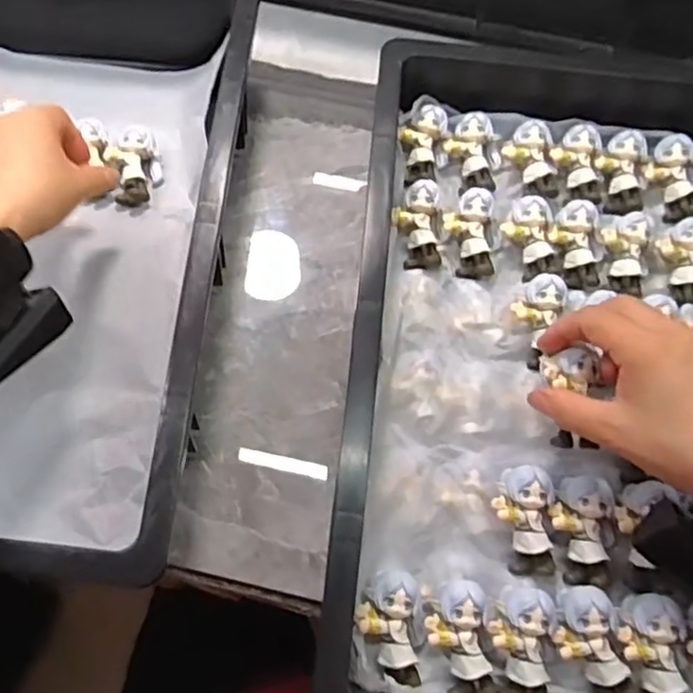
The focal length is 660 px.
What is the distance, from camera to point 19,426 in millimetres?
426

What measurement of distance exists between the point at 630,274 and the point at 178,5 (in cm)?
45.2

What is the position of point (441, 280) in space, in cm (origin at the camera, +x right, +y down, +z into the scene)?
(6.6, -4.6, 47.6)

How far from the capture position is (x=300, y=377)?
47.0 cm

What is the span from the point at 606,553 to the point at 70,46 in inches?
23.75

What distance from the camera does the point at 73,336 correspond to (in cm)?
44.4

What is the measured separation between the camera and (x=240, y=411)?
0.453m

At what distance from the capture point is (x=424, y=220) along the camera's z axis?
47.0 cm

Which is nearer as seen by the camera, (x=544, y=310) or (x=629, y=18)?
(x=544, y=310)

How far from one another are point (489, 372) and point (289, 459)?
0.145 metres

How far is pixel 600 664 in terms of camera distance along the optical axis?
0.366 metres

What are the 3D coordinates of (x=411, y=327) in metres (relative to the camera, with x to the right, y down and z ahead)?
(0.043, -0.013, 0.452)

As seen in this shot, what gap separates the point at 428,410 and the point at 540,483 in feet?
0.269

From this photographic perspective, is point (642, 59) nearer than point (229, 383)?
No

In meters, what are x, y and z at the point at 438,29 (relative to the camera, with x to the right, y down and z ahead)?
(0.080, -0.279, 0.595)

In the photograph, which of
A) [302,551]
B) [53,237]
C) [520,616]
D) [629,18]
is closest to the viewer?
[520,616]

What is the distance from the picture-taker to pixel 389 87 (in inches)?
18.14

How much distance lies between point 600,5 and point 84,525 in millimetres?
555

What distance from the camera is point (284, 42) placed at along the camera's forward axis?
58.1cm

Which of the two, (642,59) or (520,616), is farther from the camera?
(642,59)

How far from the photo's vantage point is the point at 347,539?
0.343 metres

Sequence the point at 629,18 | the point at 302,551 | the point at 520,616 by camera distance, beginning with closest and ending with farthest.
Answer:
the point at 520,616 → the point at 302,551 → the point at 629,18

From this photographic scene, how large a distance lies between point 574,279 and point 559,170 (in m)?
0.091
